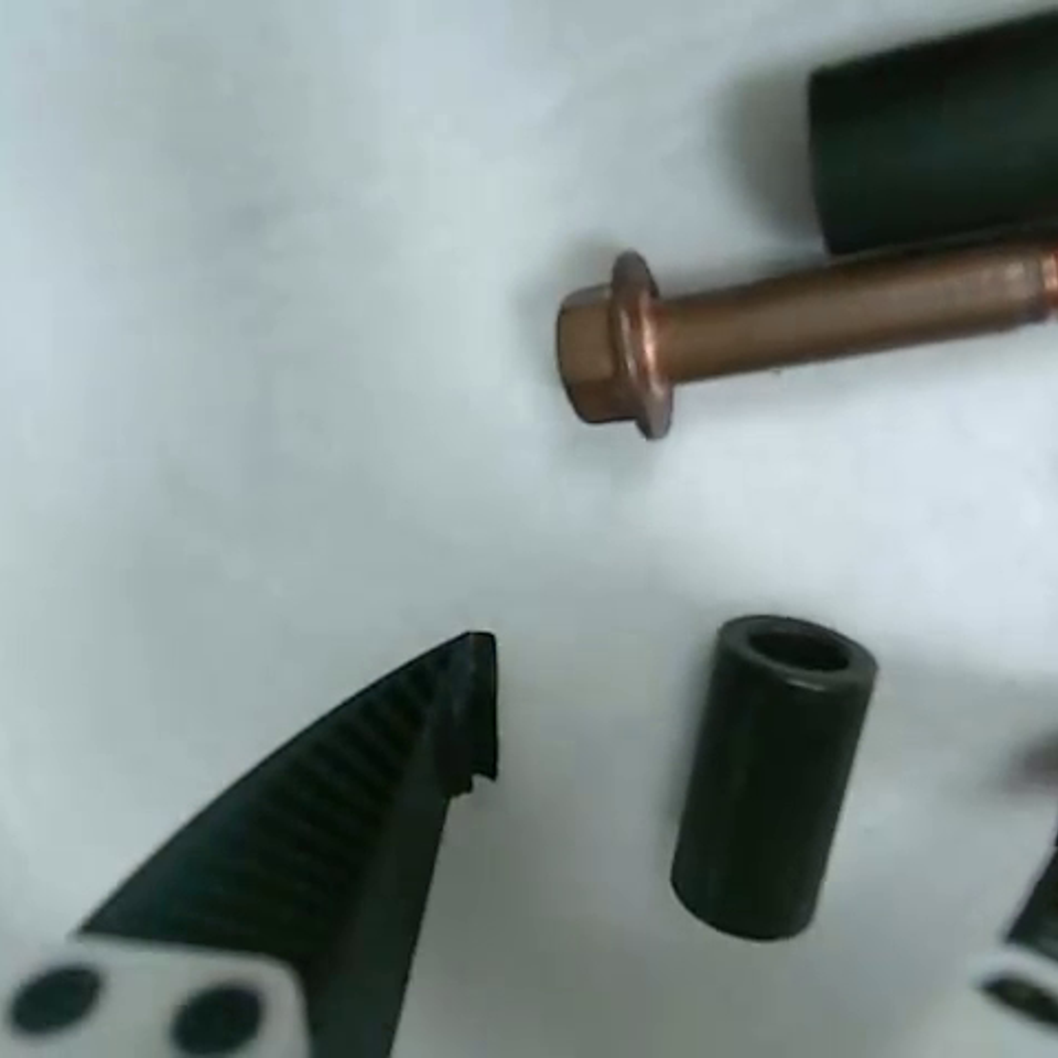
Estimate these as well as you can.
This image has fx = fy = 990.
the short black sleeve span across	0.018 m.
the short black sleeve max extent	0.038 m.
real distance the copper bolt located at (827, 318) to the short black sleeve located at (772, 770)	0.050 m.
